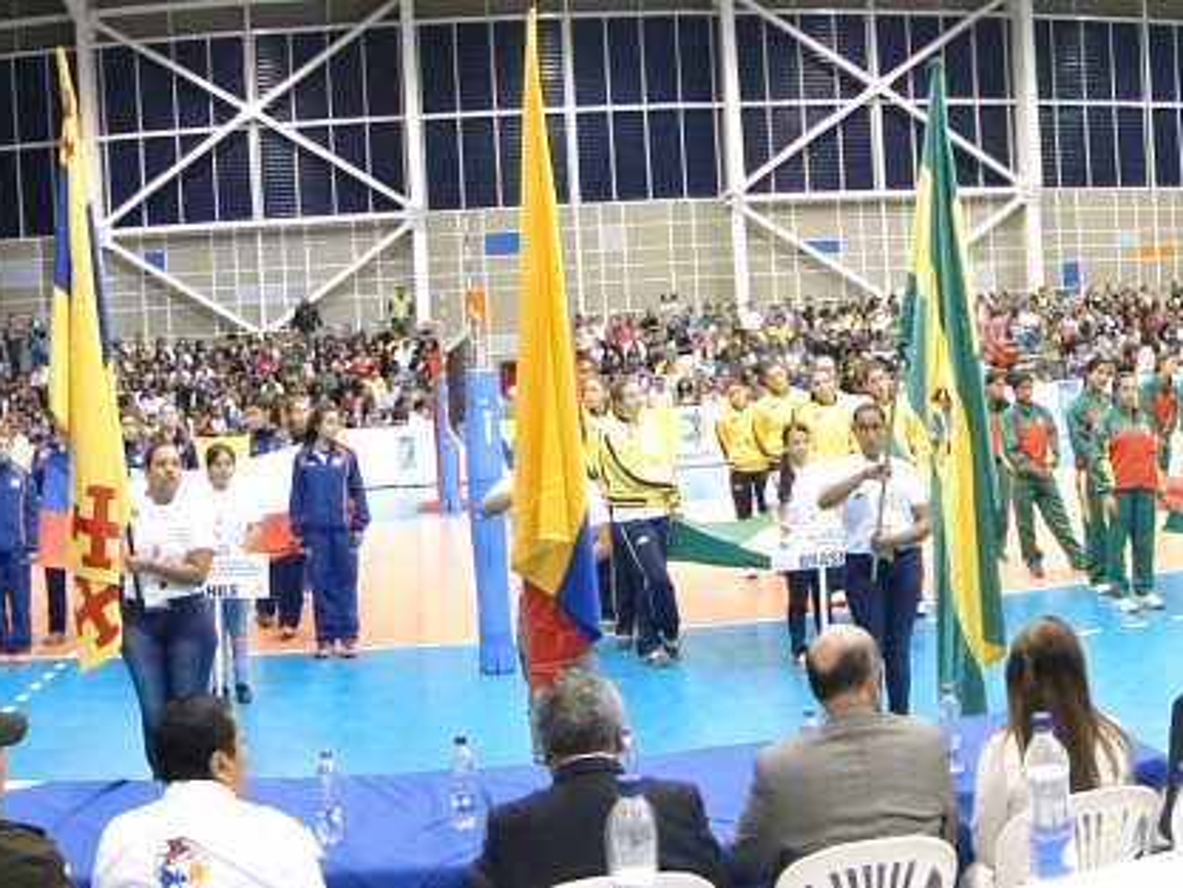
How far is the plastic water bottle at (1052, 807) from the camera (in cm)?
415.6
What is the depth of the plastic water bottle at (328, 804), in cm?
548.8
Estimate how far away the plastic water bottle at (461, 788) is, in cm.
556.4
